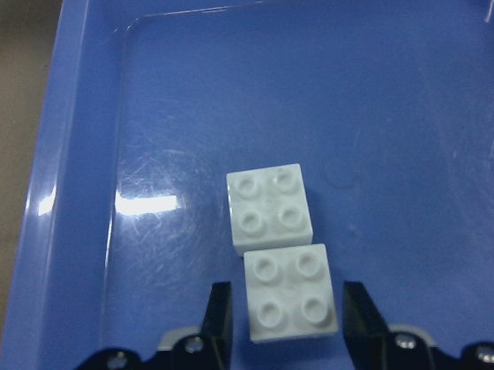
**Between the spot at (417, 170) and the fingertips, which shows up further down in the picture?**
the fingertips

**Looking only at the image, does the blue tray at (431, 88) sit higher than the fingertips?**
yes

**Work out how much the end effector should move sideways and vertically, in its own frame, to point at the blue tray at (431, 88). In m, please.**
right by 0.078 m; up by 0.088 m

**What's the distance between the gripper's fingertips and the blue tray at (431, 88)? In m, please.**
0.132 m

